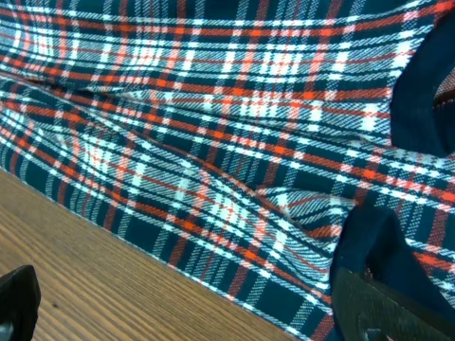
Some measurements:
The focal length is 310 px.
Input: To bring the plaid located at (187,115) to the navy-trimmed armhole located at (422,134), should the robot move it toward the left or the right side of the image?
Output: right
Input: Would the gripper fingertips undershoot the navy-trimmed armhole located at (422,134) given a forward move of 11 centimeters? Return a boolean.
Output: false
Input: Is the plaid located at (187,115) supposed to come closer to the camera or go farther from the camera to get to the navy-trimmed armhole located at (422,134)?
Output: closer
